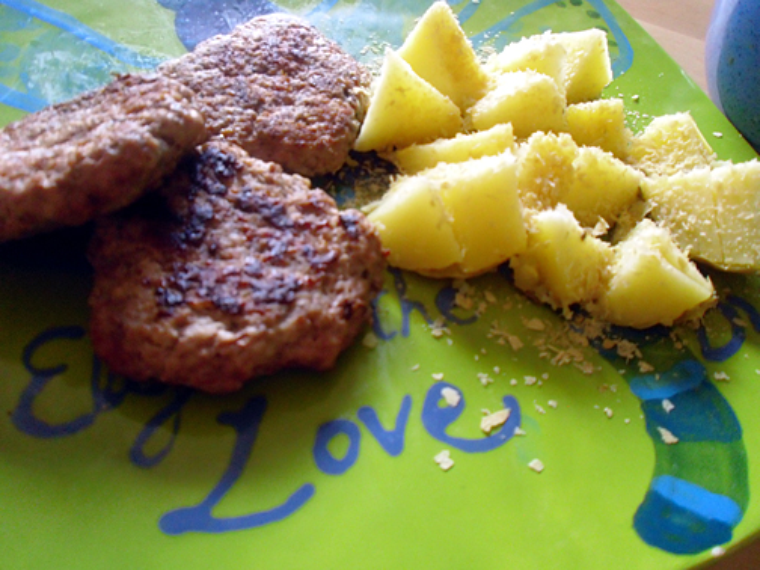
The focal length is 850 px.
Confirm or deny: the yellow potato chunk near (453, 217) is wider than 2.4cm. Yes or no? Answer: Yes
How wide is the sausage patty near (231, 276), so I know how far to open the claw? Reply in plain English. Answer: For the sausage patty near (231, 276), the width is 7.3cm.
